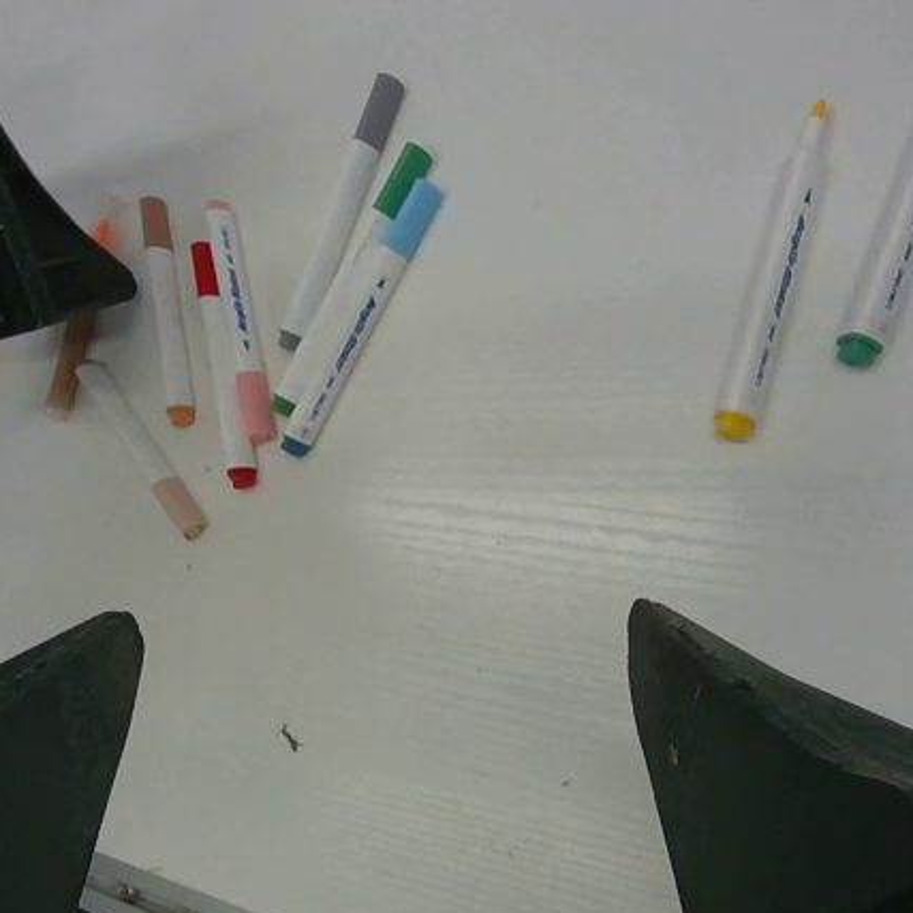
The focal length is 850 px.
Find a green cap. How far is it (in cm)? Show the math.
Position in the image: (413, 165)
Endpoints: (385, 215), (422, 147)
Size in the image = √((422 − 385)² + (215 − 147)²) = 77 px
Real size ≈ 3.1 cm
Distance from the camera = focal length × real size ÷ size in the image = 850 × 3.1 ÷ 77 = 34.2 cm
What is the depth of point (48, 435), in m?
0.44
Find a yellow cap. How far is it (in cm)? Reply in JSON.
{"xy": [732, 426], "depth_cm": 26.6}
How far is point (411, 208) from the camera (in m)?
0.33
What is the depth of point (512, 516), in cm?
30.4
